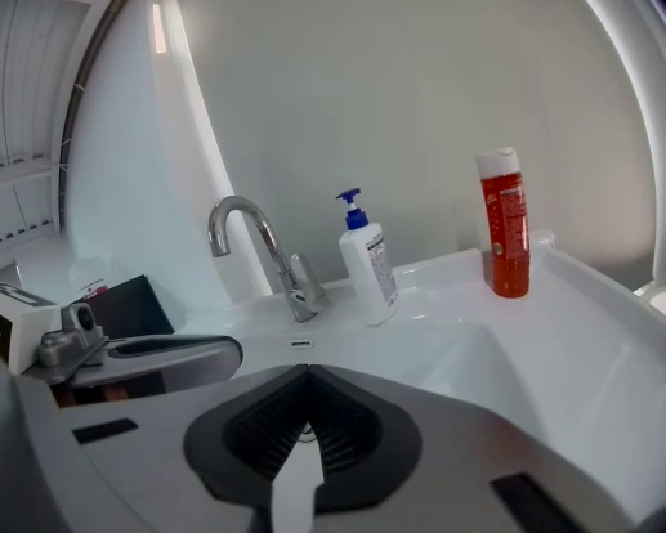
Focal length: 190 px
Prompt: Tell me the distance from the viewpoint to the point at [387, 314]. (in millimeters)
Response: 288 mm

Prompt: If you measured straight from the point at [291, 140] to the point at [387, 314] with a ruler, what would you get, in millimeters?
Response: 483 mm

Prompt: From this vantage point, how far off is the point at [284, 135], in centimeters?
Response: 45.7 cm

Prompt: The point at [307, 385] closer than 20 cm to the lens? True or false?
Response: true

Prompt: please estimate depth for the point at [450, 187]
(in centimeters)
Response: 41.3 cm

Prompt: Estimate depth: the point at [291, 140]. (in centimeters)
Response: 45.9 cm

